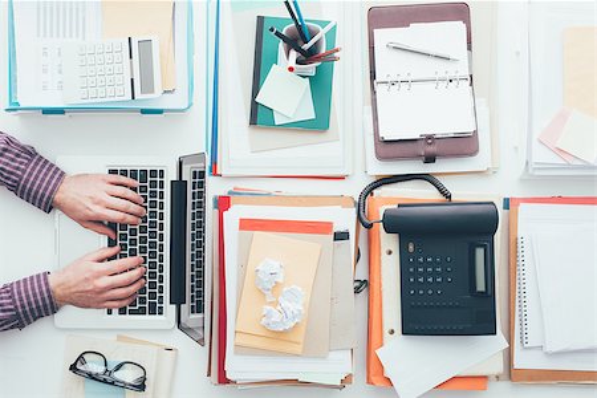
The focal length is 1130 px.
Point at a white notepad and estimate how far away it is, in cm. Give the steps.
Location: (423, 82)
Edges: (422, 24), (425, 134)
Size in pixels = √((425 − 422)² + (134 − 24)²) = 110 px
Actual size ≈ 20.4 cm
Distance = focal length × actual size ÷ size in pixels = 1130 × 20.4 ÷ 110 = 209.6 cm
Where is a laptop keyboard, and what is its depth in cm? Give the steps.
Location: (145, 242)
Edges: (145, 315), (146, 169)
Size in pixels = √((146 − 145)² + (315 − 169)²) = 146 px
Actual size ≈ 26.9 cm
Distance = focal length × actual size ÷ size in pixels = 1130 × 26.9 ÷ 146 = 208.2 cm
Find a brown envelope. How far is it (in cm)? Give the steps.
Location: (317, 295)
Edges: (287, 232), (316, 356)
Size in pixels = √((316 − 287)² + (356 − 232)²) = 127 px
Actual size ≈ 23.1 cm
Distance = focal length × actual size ÷ size in pixels = 1130 × 23.1 ÷ 127 = 205.5 cm
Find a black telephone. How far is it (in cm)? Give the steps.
Location: (443, 262)
Edges: (414, 175), (466, 333)
Size in pixels = √((466 − 414)² + (333 − 175)²) = 166 px
Actual size ≈ 30.3 cm
Distance = focal length × actual size ÷ size in pixels = 1130 × 30.3 ÷ 166 = 206.3 cm
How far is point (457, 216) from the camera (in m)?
2.040
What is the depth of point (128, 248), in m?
2.092
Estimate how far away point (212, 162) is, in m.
2.119
